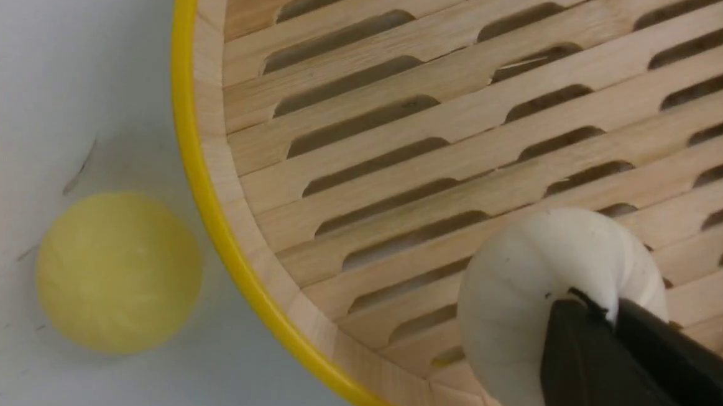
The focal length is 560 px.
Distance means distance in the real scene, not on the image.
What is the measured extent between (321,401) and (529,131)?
0.12 metres

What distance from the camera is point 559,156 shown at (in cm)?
18.2

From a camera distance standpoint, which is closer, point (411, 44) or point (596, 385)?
point (596, 385)

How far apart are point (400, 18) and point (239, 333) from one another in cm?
12.6

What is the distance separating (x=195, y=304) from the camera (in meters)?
0.21

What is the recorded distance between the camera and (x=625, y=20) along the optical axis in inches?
6.96

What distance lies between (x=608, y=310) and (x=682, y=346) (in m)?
0.01

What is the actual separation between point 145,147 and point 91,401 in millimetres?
99

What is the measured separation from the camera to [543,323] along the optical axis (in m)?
0.12

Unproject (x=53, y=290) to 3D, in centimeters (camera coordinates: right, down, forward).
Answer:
(-9.7, 2.8, 17.9)

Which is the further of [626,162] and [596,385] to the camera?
[626,162]

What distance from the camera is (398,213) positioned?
18.5cm

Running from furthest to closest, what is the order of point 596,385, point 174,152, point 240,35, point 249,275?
point 174,152, point 240,35, point 249,275, point 596,385

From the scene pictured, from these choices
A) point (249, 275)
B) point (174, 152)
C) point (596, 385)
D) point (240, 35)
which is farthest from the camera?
point (174, 152)

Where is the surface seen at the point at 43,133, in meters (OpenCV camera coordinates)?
(-0.116, -0.025, 0.209)

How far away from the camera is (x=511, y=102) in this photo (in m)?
0.18

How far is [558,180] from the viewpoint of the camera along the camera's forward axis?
185 mm

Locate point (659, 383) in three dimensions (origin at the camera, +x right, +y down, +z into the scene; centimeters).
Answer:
(4.8, 2.9, 9.0)

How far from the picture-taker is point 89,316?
0.17m

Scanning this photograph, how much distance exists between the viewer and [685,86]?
0.590 ft

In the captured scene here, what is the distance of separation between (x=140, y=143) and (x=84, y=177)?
24 mm

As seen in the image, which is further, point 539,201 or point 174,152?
point 174,152

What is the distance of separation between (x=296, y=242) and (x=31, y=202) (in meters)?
0.10
